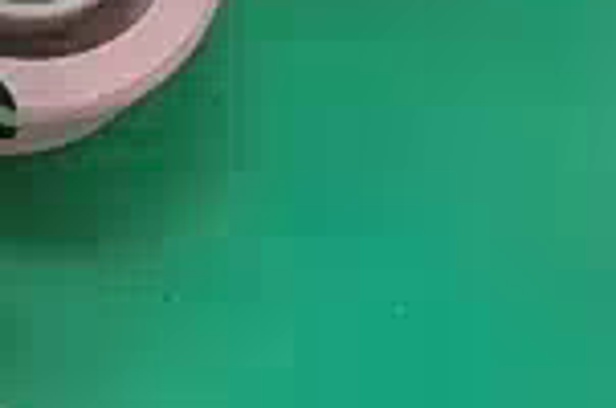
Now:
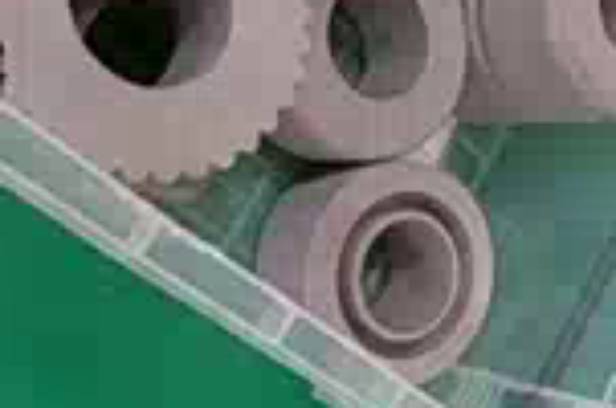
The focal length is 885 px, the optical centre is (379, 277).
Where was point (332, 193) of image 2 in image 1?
out of view
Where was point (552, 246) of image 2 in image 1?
out of view
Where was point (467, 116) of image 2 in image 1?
out of view
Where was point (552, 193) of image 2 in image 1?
out of view
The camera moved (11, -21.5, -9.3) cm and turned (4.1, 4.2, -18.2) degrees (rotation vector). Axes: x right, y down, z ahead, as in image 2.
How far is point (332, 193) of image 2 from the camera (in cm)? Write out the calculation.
Match in image 1: out of view, so can't triangulate
Estimated depth ≈ 36.0 cm
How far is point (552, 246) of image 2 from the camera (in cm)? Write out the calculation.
Match in image 1: out of view, so can't triangulate
Estimated depth ≈ 41.3 cm
